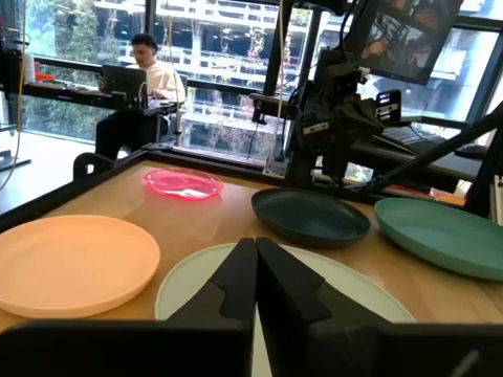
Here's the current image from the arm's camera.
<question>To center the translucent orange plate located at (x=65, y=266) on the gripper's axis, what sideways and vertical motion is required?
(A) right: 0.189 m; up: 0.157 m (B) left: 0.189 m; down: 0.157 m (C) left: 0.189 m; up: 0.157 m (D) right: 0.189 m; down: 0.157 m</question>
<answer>B</answer>
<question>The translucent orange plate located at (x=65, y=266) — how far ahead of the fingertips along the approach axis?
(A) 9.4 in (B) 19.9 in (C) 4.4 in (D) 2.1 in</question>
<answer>A</answer>
